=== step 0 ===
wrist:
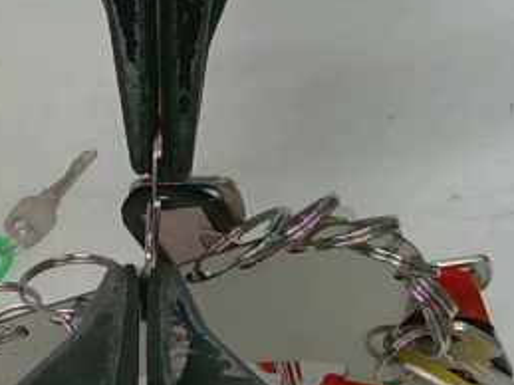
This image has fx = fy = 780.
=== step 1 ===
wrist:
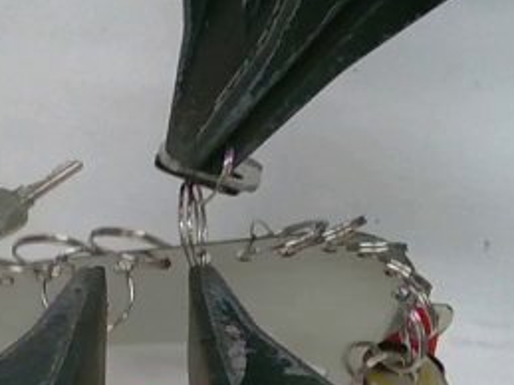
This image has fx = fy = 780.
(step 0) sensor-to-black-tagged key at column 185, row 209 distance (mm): 149
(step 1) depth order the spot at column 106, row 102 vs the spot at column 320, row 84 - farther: spot at column 106, row 102
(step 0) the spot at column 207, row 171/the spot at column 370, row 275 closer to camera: spot at column 370, row 275
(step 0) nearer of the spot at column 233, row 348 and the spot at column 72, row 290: spot at column 233, row 348
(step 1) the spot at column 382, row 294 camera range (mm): 189
